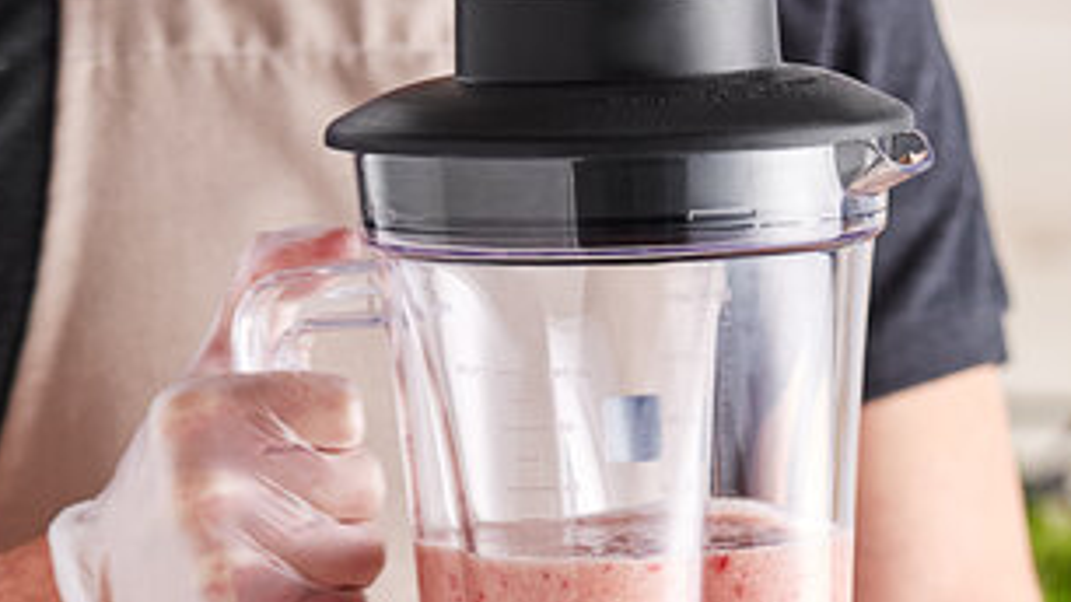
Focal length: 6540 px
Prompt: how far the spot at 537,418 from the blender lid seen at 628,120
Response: 0.4 feet

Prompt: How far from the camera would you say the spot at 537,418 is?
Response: 6.1 feet

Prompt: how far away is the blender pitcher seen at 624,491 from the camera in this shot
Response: 6.1 feet

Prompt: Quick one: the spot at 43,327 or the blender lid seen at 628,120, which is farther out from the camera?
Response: the spot at 43,327

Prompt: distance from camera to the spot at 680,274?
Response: 6.0 feet

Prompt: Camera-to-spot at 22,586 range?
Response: 6.6 feet

